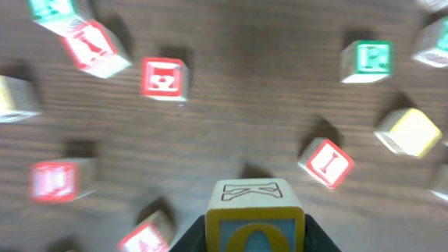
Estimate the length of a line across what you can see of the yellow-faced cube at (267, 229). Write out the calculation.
True size ≈ 2.8 cm
Edges: (206, 229), (304, 229)
Apparent size = 304 - 206 = 98 px
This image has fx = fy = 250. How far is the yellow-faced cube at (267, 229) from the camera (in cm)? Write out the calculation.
Distance from the camera = focal length × true size / apparent size = 250 × 2.8 / 98 = 7.1 cm
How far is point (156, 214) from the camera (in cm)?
22.6
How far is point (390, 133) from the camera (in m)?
0.214
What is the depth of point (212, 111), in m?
0.233
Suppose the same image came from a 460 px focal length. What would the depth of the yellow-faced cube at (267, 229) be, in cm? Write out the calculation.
Distance from the camera = focal length × true size / apparent size = 460 × 2.8 / 98 = 13.1 cm
